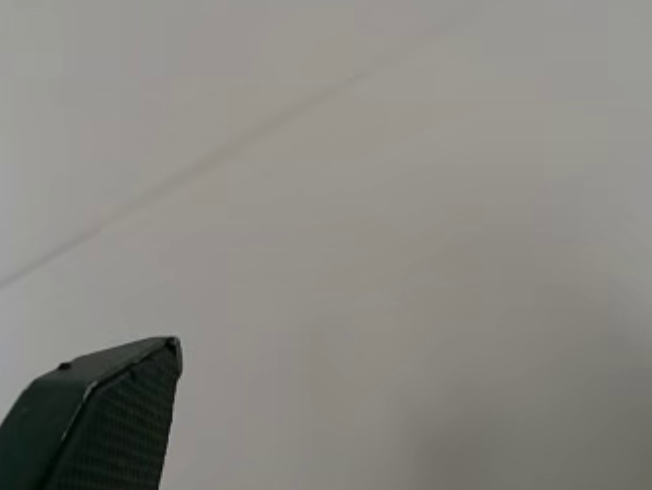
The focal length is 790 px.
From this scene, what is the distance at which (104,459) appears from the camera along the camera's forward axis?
74 mm

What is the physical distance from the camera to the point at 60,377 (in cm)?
7.8

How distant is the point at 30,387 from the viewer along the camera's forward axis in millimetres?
76

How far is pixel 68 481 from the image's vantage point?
0.066m

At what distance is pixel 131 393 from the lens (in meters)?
0.083

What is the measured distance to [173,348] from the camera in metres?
0.101
